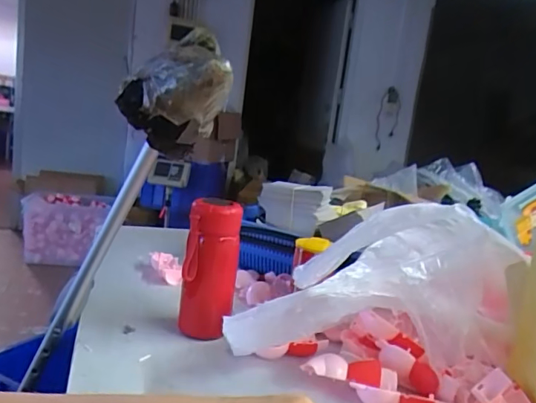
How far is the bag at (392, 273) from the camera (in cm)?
53.0
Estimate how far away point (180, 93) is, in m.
0.436
